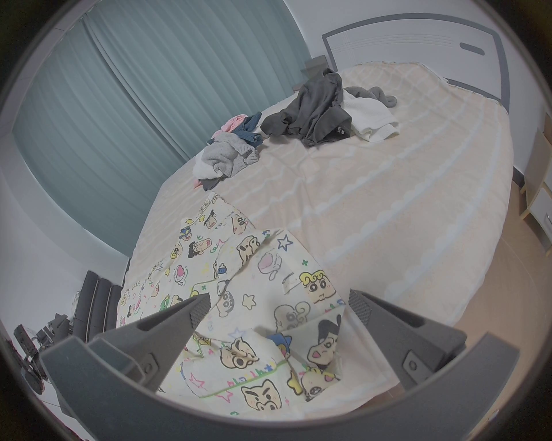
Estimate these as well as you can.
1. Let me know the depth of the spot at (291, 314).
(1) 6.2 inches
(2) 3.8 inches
1
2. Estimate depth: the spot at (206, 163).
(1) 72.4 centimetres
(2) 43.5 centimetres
2
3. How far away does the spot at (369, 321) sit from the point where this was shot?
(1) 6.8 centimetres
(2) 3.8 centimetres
1
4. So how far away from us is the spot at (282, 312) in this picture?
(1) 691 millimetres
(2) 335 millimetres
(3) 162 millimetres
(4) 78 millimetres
3
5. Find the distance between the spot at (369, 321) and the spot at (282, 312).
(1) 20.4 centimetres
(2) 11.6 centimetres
2
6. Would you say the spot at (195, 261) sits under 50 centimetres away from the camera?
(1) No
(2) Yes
2
